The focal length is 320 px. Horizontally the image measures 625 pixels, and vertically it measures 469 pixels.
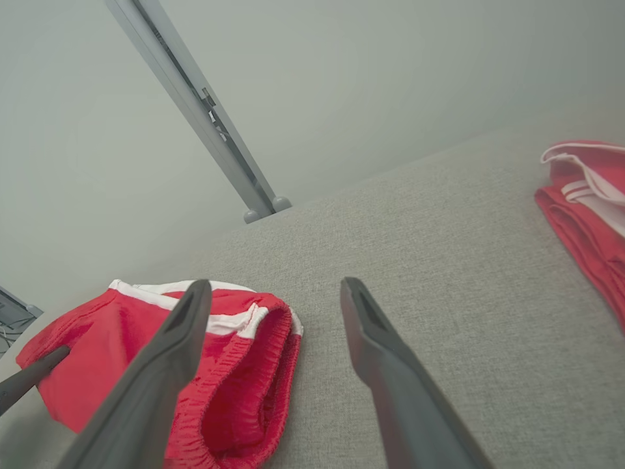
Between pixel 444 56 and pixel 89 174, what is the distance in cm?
64.1

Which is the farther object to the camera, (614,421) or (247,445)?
(247,445)

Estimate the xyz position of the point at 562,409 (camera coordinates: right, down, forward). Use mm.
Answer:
(106, 74, 145)

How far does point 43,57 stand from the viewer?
437 mm

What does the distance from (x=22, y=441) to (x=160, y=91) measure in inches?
19.03

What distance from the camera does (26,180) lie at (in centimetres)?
57.6

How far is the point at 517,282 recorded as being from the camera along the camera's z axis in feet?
0.641

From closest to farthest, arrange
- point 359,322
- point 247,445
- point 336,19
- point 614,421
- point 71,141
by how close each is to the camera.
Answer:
point 359,322 → point 614,421 → point 247,445 → point 336,19 → point 71,141

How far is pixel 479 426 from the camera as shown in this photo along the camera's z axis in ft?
0.498

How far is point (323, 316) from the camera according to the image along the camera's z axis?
9.24 inches

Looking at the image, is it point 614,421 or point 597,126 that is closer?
point 614,421

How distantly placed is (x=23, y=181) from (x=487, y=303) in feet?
2.637

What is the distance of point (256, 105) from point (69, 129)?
0.345m

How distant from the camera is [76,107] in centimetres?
49.0

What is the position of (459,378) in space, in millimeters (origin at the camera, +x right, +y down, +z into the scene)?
(73, 73, 170)

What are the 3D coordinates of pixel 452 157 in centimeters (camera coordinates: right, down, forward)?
(13.4, -7.5, 32.8)

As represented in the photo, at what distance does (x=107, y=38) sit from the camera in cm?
43.1

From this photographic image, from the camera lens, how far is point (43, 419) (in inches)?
11.20

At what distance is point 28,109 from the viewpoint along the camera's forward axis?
48.6 centimetres

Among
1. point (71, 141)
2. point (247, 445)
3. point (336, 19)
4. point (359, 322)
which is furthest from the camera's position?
point (71, 141)

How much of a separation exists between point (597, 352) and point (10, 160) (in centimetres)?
84.1

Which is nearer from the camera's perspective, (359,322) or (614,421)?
(359,322)
